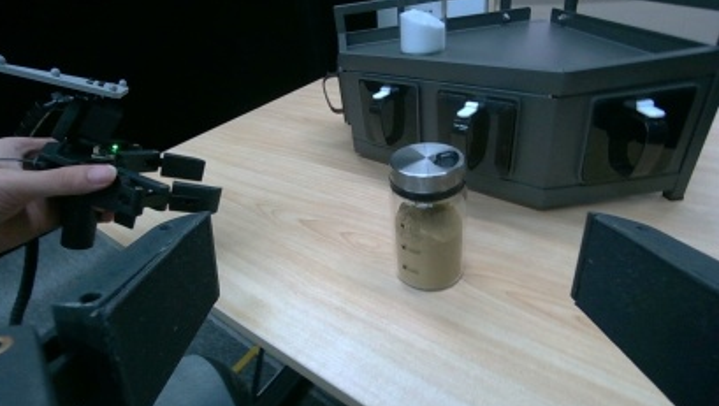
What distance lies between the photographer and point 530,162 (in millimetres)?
309

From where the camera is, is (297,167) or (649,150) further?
(297,167)

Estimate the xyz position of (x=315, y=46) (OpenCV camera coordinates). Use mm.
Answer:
(-173, -616, 1498)

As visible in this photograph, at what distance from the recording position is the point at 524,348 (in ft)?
0.72

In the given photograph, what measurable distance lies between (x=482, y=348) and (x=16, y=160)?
33.0 cm

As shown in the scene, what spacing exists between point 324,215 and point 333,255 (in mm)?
59

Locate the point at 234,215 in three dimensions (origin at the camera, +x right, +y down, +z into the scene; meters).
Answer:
(-0.122, 0.012, 0.374)

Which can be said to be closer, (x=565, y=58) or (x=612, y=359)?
(x=612, y=359)

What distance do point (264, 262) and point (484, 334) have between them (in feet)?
0.57

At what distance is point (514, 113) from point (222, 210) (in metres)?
0.28

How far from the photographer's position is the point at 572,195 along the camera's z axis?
317mm

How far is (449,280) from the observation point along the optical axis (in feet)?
0.85

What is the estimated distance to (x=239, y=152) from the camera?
0.50m

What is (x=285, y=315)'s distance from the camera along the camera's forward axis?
260 mm

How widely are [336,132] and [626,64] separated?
1.107 ft

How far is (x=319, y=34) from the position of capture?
1.48 metres

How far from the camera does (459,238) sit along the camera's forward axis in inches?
9.78

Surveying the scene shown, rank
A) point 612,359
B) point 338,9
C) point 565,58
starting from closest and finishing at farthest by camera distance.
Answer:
point 612,359
point 565,58
point 338,9

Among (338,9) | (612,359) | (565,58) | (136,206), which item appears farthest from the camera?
(338,9)

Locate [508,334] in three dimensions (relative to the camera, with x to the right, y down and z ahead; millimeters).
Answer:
(89, 78, 227)

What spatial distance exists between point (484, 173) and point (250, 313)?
22.5cm

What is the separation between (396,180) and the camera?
233mm

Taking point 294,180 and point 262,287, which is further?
point 294,180
